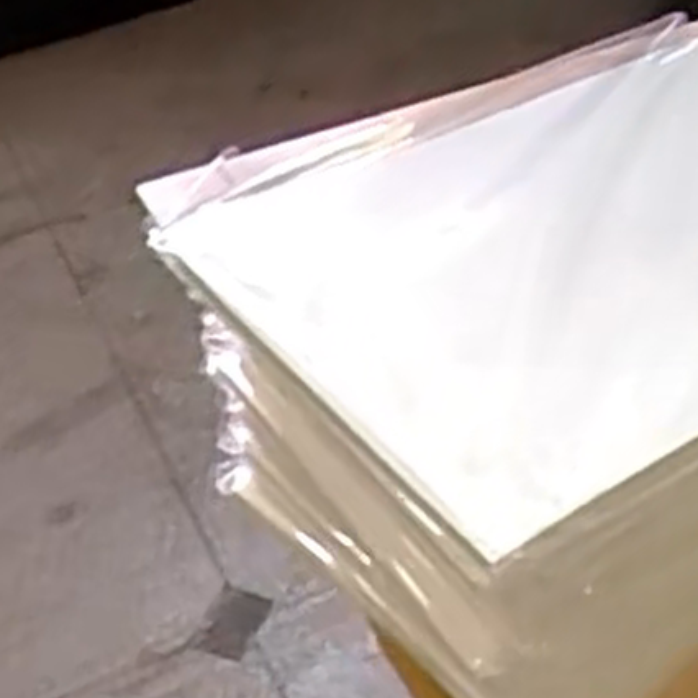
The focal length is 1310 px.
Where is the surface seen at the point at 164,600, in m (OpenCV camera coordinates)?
(-0.226, 0.310, 1.630)

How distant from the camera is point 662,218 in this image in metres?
0.477

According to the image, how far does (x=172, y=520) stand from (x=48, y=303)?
1.750 ft

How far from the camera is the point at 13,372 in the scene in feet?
6.565

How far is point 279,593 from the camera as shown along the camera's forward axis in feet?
5.304

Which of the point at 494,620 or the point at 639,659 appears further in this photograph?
the point at 639,659

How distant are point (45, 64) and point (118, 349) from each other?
0.981 m

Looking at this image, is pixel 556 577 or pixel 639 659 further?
pixel 639 659

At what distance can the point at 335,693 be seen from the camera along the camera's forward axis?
1474mm

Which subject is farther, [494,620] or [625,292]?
[625,292]

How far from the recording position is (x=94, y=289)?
2.129 metres

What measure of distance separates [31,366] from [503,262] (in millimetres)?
1620

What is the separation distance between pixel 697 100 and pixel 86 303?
5.504 feet

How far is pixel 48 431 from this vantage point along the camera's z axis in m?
1.882

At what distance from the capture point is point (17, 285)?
219.1cm

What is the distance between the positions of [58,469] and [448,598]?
149.3 cm

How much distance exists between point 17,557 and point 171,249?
1.337 m

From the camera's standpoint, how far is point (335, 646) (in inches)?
60.30

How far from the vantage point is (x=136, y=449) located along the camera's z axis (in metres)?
1.843

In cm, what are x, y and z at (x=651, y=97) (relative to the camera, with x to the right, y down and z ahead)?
(12.2, -10.1, 53.1)

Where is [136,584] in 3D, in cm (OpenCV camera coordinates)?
(-26.4, 29.5, 166.4)
